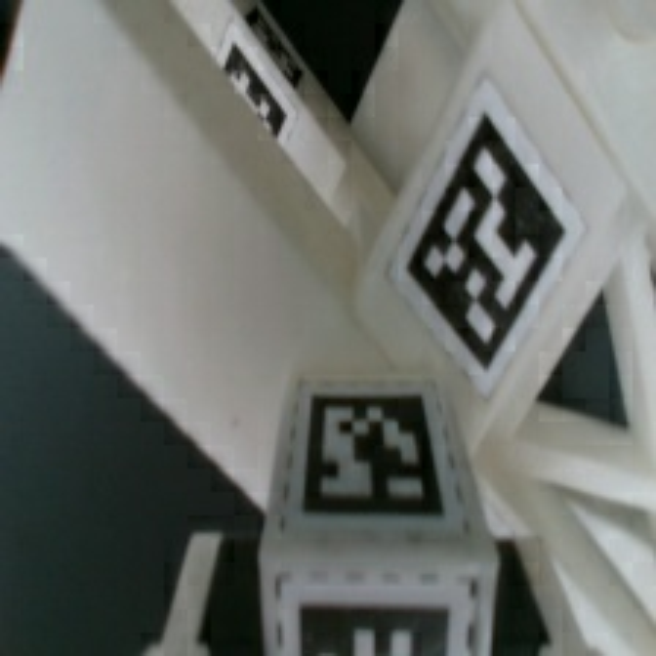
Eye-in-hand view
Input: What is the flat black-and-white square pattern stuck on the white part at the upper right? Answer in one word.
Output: Marker
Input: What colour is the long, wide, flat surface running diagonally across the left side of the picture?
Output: Off-white
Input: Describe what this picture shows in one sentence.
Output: A close-up view of white parts carrying square black-and-white marker tags, with white beams around them and dark areas behind.
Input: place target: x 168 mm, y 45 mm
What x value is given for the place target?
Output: 168 mm
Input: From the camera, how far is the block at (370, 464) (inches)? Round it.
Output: 3 inches.
